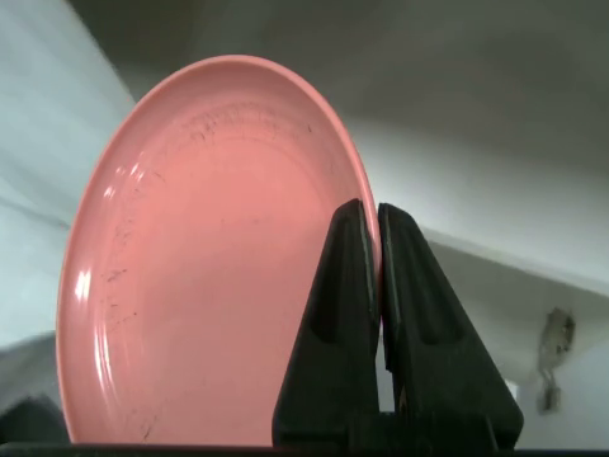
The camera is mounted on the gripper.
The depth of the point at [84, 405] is 194 millimeters.
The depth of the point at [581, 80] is 356 millimeters.
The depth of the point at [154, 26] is 460 millimeters.
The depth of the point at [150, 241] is 201 millimeters.
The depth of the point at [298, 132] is 148 millimeters.
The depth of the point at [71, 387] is 197 millimeters.
